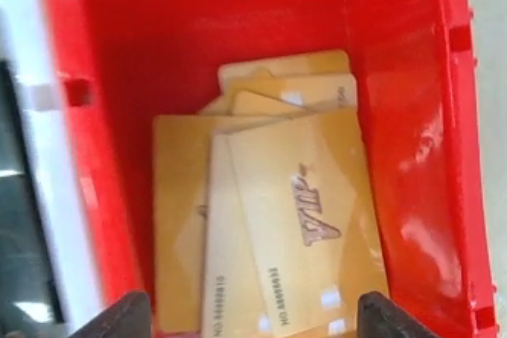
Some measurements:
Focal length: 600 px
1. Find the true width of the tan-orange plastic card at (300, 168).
About 5.2 cm
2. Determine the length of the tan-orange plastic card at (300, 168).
About 8.5 cm
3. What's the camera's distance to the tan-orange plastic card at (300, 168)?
About 23.9 cm
